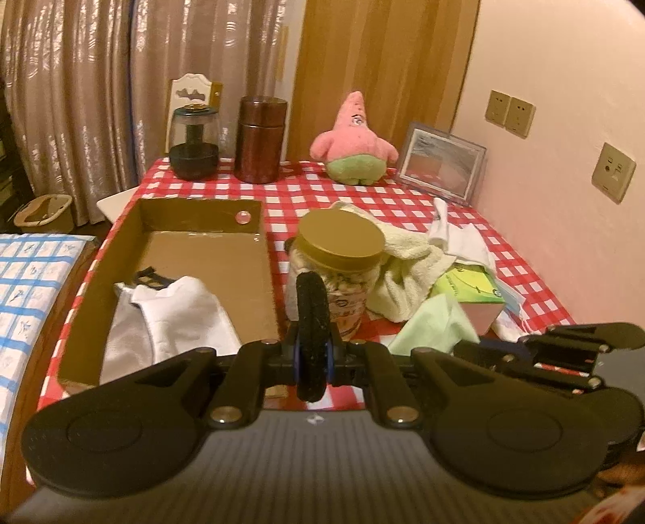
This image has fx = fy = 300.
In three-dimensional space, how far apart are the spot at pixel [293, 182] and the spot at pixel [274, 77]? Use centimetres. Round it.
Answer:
~97 cm
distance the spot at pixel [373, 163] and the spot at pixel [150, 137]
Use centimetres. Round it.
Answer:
~135 cm
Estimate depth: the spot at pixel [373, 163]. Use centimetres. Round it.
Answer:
~69 cm
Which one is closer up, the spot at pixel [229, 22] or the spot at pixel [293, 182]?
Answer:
the spot at pixel [293, 182]
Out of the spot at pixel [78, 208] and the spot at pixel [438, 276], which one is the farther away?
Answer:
the spot at pixel [78, 208]
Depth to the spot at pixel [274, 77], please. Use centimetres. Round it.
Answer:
~132 cm
